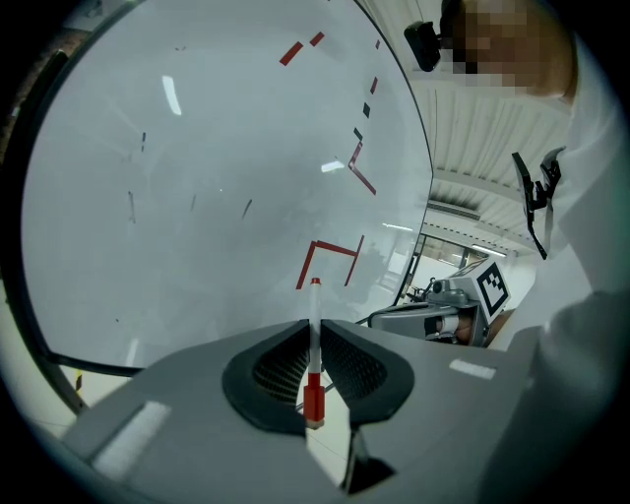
Query: Distance of the surface at (281,222) relative to the surface at (343,372)? Round it. Tell me briefly.
Result: Somewhere around 6 inches.
Query: The surface at (334,284) — depth? Round it. Answer in a sentence.
Result: Its depth is about 12 inches.
Query: Which is nearer to the camera, would you say: the surface at (343,372) or the surface at (292,124)? Answer in a sentence.
Result: That would be the surface at (343,372).
Query: Tell me how far into the scene the surface at (286,214) sits, measured from the camera. Round it. Tell me briefly.
Result: 7 inches or so.
Query: Camera-to-surface at (296,319) range? Round it. Tell me briefly.
Result: Around 10 inches.
